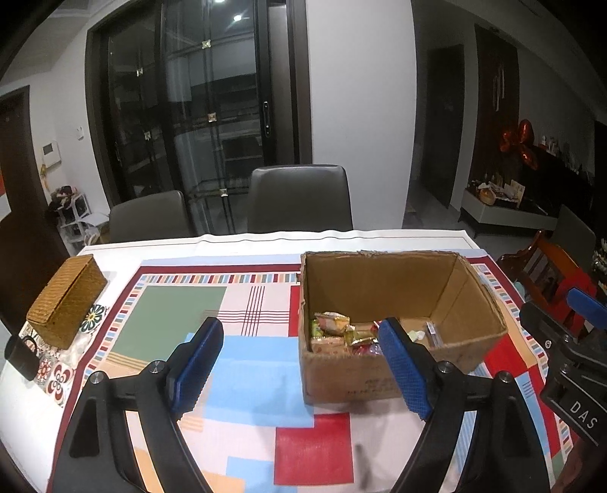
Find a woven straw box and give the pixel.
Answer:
(66, 300)

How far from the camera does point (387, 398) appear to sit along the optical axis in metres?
0.262

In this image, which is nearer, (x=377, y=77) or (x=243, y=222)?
(x=377, y=77)

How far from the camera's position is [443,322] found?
1.060 feet

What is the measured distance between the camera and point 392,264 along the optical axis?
298 millimetres

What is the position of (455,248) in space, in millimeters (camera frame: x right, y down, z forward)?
(436, -25, 553)

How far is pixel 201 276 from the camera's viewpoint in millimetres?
508

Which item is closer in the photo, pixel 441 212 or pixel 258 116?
pixel 258 116

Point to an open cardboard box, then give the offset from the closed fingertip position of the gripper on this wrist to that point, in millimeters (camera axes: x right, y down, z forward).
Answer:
[379, 281], offset (112, -2, 187)

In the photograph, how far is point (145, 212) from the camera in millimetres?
697

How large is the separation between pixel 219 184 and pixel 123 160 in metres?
0.867

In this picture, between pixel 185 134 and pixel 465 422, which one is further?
pixel 185 134

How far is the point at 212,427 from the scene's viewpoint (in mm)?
241

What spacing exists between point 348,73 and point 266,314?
3.969 feet

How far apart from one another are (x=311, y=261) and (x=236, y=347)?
0.194m

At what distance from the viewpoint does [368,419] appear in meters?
0.247

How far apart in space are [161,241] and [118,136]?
1.360 metres

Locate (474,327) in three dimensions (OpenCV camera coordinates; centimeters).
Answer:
(23.1, 9.3, 23.8)

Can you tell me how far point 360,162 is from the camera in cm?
122.2
